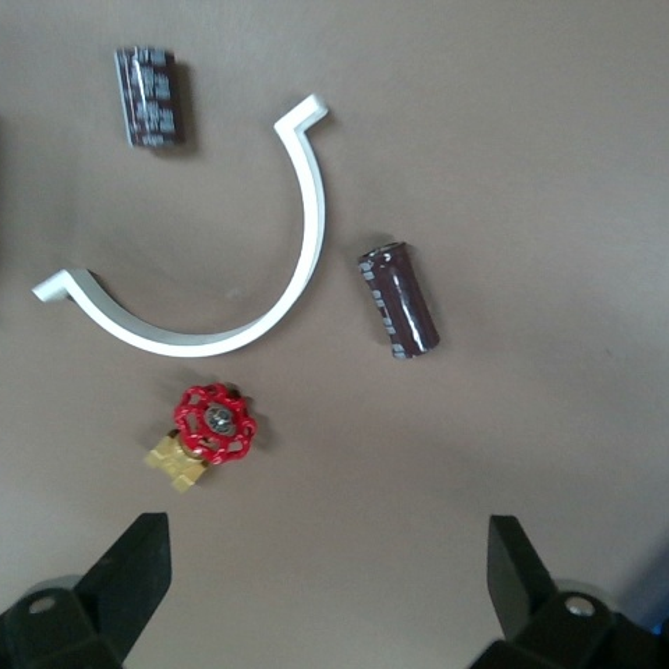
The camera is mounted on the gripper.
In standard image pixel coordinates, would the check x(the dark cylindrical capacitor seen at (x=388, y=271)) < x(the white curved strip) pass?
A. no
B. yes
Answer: A
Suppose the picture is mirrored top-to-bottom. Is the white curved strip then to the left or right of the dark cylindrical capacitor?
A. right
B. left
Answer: B
